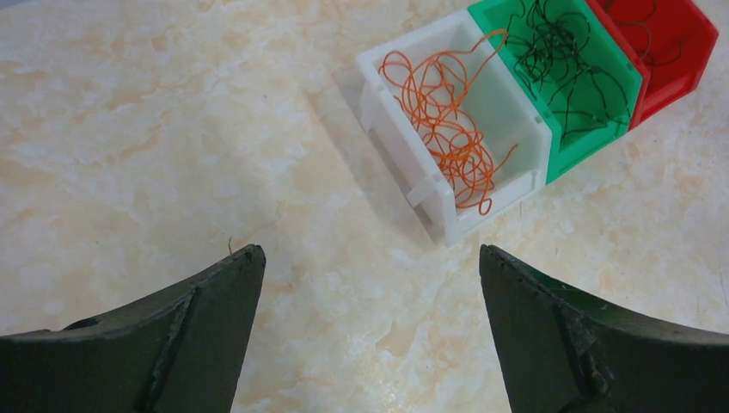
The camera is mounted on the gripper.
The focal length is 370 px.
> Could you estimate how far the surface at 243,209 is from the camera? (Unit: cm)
About 34.5 centimetres.
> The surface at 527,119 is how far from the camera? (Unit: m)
That's 0.328 metres.
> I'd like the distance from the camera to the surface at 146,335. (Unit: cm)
About 7.3 centimetres from the camera.
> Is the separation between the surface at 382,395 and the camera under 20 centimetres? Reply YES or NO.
NO
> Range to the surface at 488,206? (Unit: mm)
I'd say 337 millimetres.
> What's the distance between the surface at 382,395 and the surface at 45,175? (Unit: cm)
Close to 35.7 centimetres.
